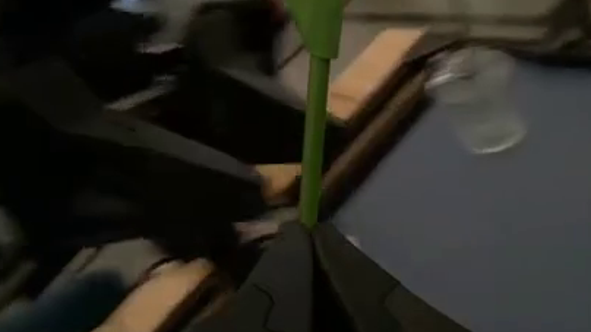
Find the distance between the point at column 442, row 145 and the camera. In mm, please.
513
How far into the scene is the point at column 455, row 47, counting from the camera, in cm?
58.7
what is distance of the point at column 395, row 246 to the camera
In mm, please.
455
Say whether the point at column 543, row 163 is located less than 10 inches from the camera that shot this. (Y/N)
N
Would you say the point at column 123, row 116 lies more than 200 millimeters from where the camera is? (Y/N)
N
